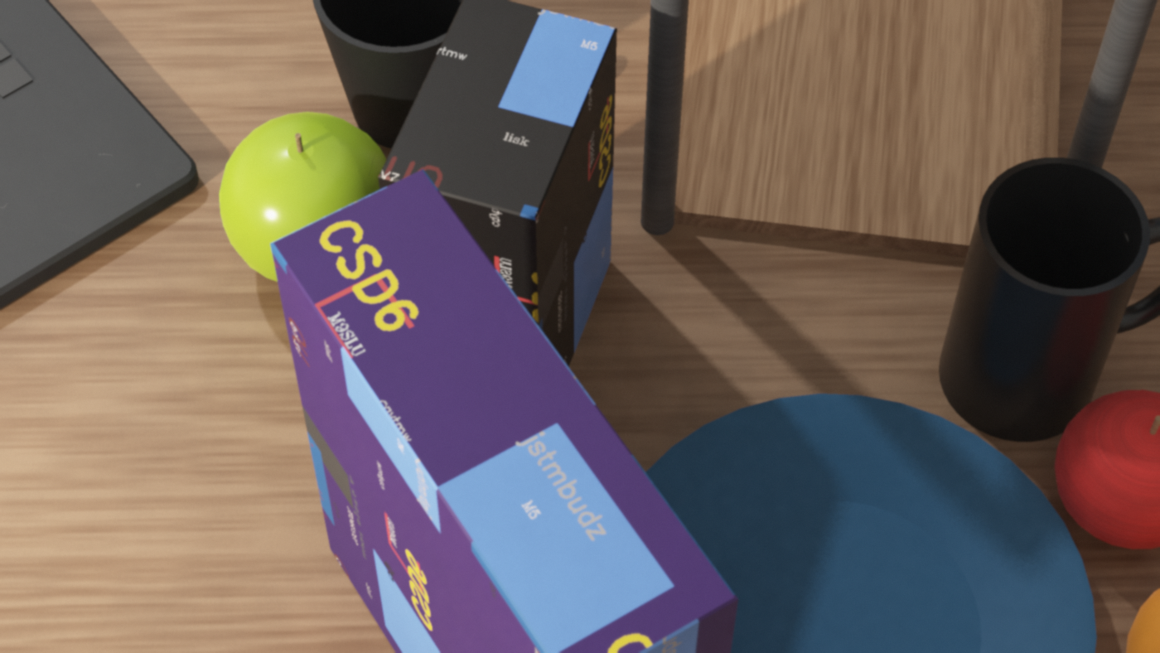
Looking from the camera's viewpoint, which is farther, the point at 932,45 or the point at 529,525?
the point at 932,45

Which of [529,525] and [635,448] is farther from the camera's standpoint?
[635,448]

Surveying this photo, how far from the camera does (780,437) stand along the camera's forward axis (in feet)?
2.96

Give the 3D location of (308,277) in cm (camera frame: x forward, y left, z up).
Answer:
(70.3, 8.6, 1.6)

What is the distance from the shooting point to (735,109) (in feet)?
3.29

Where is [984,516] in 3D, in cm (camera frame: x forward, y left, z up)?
(88.6, -16.2, -7.6)

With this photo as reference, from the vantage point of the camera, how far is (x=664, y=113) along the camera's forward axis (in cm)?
90.4

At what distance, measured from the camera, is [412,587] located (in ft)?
2.52

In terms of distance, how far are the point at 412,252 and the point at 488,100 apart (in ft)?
0.41

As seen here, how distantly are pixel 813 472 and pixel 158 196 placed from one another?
0.31 meters

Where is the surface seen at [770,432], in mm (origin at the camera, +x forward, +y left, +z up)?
(903, -78, -43)

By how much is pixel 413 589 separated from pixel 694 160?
0.29m

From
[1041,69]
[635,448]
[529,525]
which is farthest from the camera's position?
[1041,69]

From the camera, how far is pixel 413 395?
2.230 ft

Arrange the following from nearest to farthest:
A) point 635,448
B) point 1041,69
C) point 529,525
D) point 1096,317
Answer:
point 529,525, point 1096,317, point 635,448, point 1041,69

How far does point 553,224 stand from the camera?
0.82 m

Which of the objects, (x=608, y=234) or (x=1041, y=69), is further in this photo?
(x=1041, y=69)

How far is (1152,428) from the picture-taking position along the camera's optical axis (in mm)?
851

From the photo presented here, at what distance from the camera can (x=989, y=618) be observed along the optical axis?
869mm

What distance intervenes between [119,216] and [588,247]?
0.21 meters

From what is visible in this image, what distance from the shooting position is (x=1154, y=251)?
3.188 ft

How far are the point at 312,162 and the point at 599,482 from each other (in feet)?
0.97

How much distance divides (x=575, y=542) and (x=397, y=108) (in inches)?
14.24
